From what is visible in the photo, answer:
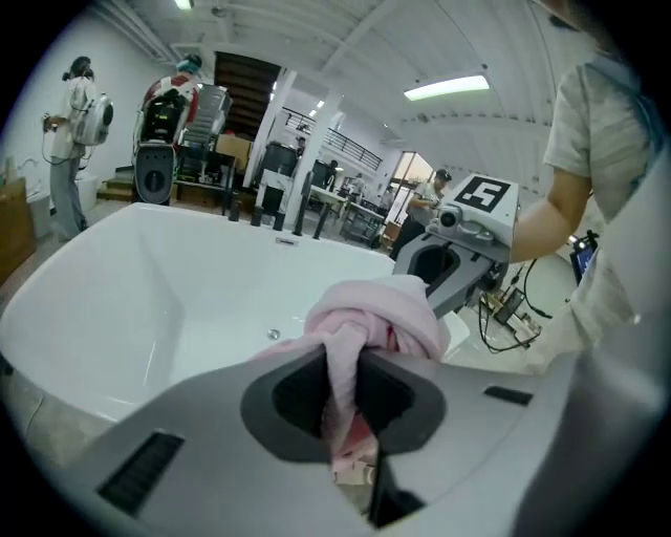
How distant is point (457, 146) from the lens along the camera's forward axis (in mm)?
2388

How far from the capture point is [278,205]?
2383mm

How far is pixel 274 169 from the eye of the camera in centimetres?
254.3

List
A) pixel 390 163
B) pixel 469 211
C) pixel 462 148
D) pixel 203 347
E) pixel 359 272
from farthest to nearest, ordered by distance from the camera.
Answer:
pixel 390 163, pixel 462 148, pixel 359 272, pixel 203 347, pixel 469 211

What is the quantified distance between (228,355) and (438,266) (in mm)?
804

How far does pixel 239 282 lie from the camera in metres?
0.681

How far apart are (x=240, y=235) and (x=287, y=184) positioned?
2.058m

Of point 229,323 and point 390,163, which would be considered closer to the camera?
point 229,323

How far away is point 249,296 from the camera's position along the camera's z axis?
28.55 inches

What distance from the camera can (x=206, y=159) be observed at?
1.581 meters

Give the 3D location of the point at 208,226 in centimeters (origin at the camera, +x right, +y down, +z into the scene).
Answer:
(-53.2, -17.0, 53.5)

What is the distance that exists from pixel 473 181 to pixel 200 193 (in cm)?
331.7

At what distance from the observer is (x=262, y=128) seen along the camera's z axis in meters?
2.178

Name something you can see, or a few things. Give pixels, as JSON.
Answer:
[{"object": "cloth", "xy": [367, 316]}]

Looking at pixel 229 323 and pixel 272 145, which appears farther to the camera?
pixel 272 145

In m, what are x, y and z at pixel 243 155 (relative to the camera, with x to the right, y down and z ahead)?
(-1.571, -1.877, 2.102)

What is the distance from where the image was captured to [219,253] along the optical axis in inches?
23.35

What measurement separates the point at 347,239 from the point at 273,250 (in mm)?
3273
